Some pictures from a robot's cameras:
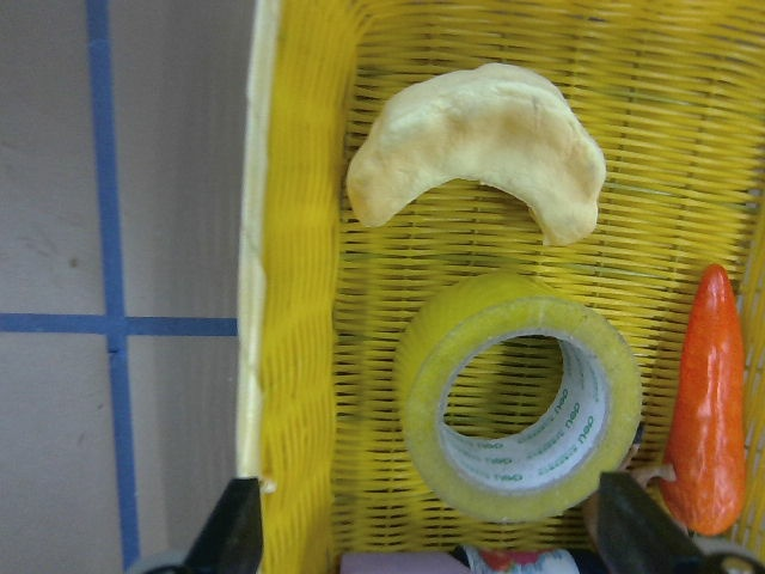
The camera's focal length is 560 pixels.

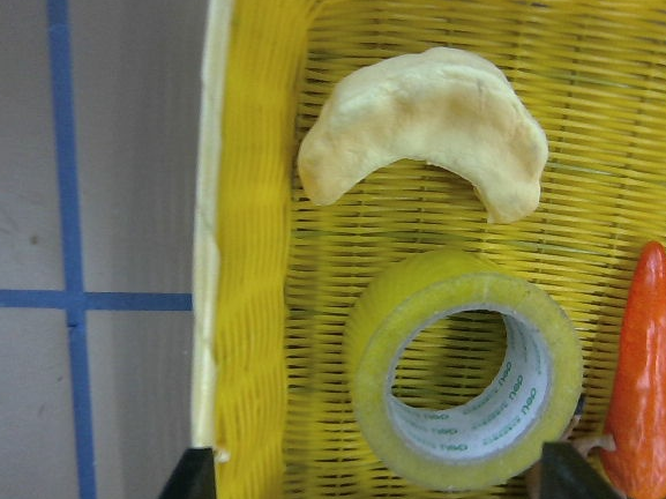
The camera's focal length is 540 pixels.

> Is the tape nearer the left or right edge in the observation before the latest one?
right
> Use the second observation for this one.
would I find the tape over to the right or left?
right
